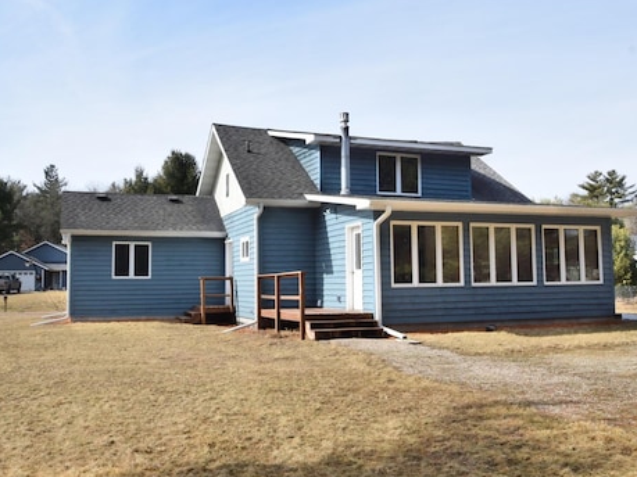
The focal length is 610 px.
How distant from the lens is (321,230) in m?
15.6

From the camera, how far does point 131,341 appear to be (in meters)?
12.3

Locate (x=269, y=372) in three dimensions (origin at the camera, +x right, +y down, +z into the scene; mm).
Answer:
(-645, 1773, 8007)

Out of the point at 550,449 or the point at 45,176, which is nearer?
the point at 550,449

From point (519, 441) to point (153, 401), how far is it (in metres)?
3.69

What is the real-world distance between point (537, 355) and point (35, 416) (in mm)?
7120

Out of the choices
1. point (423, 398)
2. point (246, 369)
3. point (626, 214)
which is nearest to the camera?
point (423, 398)

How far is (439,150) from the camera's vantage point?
17286mm

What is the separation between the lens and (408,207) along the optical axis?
1244cm

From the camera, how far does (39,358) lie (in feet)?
32.4

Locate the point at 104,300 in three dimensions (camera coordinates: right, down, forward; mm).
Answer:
(-6401, 1849, 18033)

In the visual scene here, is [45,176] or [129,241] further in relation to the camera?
[45,176]

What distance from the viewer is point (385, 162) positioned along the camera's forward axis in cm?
1697

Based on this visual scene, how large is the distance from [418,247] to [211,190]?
10.6 meters

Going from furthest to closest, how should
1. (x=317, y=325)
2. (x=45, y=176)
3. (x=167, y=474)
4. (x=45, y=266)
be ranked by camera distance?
1. (x=45, y=176)
2. (x=45, y=266)
3. (x=317, y=325)
4. (x=167, y=474)

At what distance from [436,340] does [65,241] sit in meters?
12.0

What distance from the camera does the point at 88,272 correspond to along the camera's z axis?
17985 mm

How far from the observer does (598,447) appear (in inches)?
173

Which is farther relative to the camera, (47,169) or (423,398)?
(47,169)

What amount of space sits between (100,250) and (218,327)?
4880 mm

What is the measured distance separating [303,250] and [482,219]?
4.70m

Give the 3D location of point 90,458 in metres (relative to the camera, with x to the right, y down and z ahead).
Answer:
(-1.68, 1.63, 4.44)

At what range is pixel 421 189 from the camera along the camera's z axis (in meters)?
17.2
